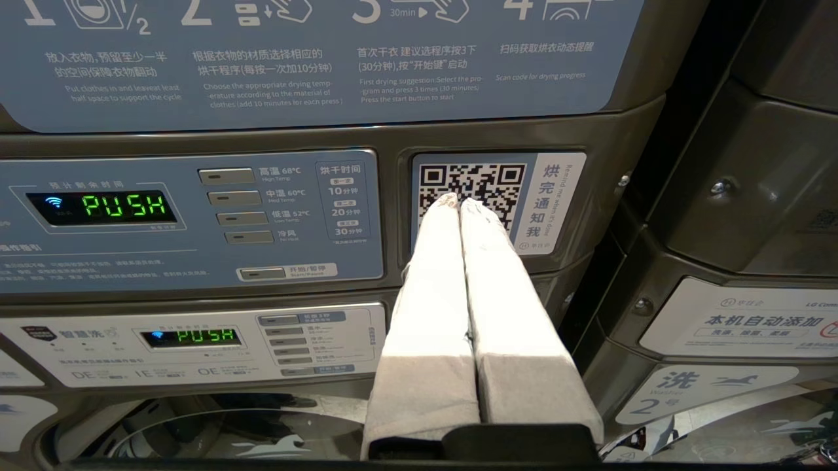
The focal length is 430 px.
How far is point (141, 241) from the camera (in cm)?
25.3
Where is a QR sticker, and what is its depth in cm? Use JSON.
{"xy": [487, 182], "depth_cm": 25.3}
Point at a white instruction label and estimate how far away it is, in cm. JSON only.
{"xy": [717, 321], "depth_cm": 37.2}
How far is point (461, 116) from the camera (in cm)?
21.7
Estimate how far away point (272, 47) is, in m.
0.18
